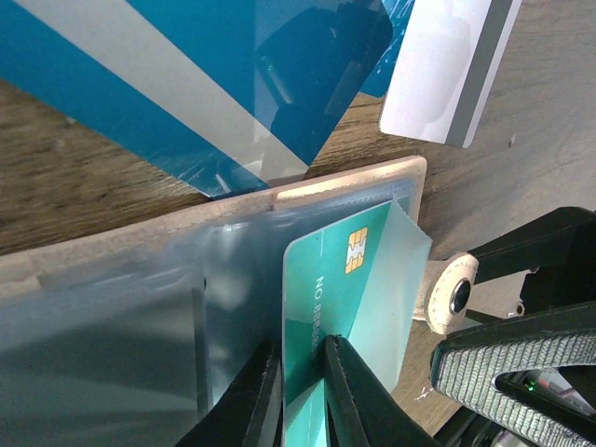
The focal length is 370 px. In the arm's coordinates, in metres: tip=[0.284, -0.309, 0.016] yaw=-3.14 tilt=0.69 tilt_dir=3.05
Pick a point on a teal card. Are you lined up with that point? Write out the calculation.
Teal card: pixel (352, 274)
Going straight down, the gripper lands at: (304, 359)
Gap right in the image ~ 0.018 m
Gap up in the image ~ 0.018 m
Image right, in the arm's axes = (cos(yaw), sin(yaw)) = (cos(-3.14), sin(-3.14)) = (-1.000, -0.002)
Image up, in the arm's axes = (-sin(yaw), cos(yaw)) = (0.002, -1.000)
Move = gap right * image right + gap up * image up = 0.018 * (-1.000, -0.002) + 0.018 * (0.002, -1.000) = (-0.018, -0.018) m
Goal = tip + move = (0.284, -0.309) + (-0.018, -0.018) = (0.266, -0.327) m
Length of the move = sqrt((-0.018)**2 + (-0.018)**2) = 0.025 m
Lined up (within 0.02 m)? 0.025 >= 0.02, so no
